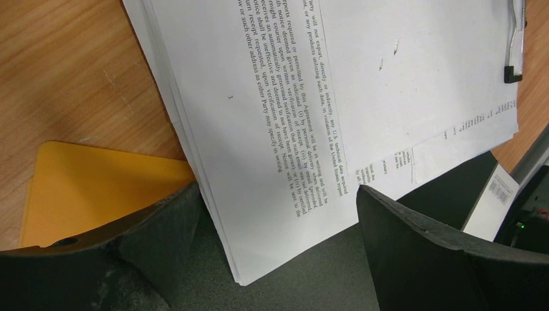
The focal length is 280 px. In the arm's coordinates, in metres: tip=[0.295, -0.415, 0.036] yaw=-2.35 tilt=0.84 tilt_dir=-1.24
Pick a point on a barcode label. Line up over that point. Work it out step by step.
Barcode label: at (498, 190)
Going straight down, the gripper lands at: (267, 185)
Error right in the image ≈ 0.245 m
Error up in the image ≈ -0.029 m
Image right, in the arm's axes = (cos(yaw), sin(yaw)) = (cos(-2.35), sin(-2.35)) = (-0.703, -0.711)
Image up, in the arm's axes = (-sin(yaw), cos(yaw)) = (0.711, -0.703)
Move = error right * image right + error up * image up = 0.245 * (-0.703, -0.711) + (-0.029) * (0.711, -0.703) = (-0.193, -0.154) m
New position = tip + move = (0.295, -0.415) + (-0.193, -0.154) = (0.102, -0.569) m
Length of the move = sqrt((-0.193)^2 + (-0.154)^2) = 0.247 m
Lined up before the move (within 0.02 m)? 0.247 >= 0.02, so no
